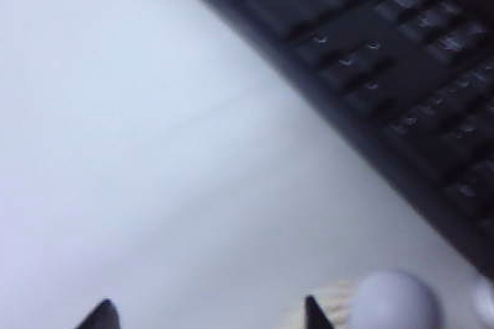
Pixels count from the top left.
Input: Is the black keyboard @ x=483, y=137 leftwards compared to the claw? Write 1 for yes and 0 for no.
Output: 0
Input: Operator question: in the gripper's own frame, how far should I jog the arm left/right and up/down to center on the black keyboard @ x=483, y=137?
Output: right by 10.6 centimetres and down by 7.4 centimetres
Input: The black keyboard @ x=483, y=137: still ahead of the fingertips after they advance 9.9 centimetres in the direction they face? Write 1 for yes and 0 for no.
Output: 1
